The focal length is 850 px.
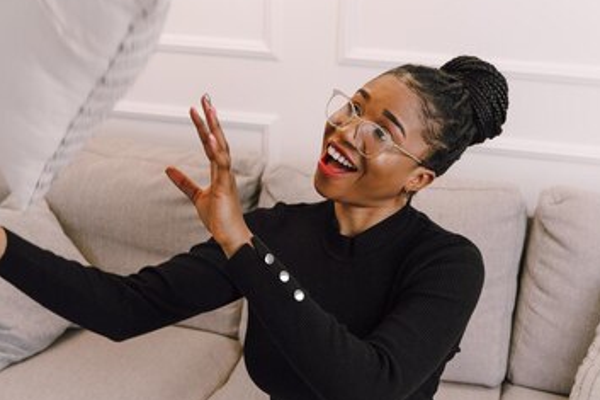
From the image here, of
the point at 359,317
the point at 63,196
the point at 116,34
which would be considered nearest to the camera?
the point at 116,34

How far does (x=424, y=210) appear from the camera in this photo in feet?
6.22

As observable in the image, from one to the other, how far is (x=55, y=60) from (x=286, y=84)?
1646 millimetres

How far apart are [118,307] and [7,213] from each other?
31.7 inches

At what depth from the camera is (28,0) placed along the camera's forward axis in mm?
616

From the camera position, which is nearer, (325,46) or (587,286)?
(587,286)

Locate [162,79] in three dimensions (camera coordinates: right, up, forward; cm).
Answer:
(-38, 33, 237)

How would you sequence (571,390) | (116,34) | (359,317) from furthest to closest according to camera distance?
(571,390)
(359,317)
(116,34)

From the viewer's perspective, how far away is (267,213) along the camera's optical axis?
154cm

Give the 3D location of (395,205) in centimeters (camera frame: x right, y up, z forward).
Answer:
(16, -1, 142)

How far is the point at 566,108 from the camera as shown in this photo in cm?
207

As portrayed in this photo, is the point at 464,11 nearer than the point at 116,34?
No

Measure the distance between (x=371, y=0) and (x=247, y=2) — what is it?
0.33 meters

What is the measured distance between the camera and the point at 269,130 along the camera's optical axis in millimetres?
2297

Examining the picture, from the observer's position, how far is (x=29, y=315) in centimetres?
190

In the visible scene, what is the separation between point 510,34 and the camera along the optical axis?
6.76 ft

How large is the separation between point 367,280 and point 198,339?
767 mm

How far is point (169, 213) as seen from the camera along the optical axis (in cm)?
204

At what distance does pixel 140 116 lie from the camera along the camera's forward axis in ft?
7.90

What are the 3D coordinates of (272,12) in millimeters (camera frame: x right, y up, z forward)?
(-70, 478, 2197)

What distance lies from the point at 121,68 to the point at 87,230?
153 cm

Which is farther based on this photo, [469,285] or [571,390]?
[571,390]

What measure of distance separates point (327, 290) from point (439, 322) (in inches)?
8.9
